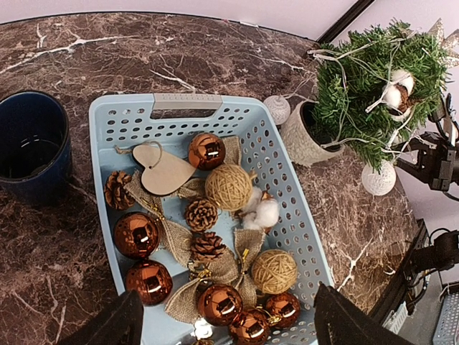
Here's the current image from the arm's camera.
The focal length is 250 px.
Taking x to grow rightward, would the offset dx = x_centre - x_object for the cream ornament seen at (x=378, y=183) be negative or positive?
Answer: negative
Which side of the bigger pinecone seen at (x=118, y=199) do I nudge, left or right, so it ends up closer to the middle of the image?
Answer: left
Suppose a hand passes sideways just in front of the lens, blocking the cream ornament earlier than the little pinecone seen at (x=208, y=247). From which side, right or left, did it enter?
Answer: right
If a cover slid in from the right edge of the image, would the little pinecone seen at (x=208, y=247) be hidden before or after the bigger pinecone seen at (x=118, y=199)?
Answer: before
